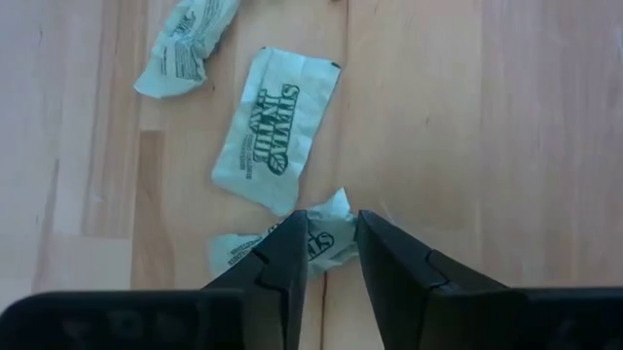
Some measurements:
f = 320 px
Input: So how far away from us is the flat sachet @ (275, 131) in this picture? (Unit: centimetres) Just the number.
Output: 12
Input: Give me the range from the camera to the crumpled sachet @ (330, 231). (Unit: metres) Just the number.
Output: 0.11
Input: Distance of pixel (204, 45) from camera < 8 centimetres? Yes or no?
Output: no
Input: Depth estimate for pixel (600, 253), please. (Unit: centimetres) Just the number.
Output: 9
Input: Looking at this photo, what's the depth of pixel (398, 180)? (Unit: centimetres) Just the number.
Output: 11
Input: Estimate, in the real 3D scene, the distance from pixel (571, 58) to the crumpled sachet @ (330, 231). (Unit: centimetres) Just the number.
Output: 9
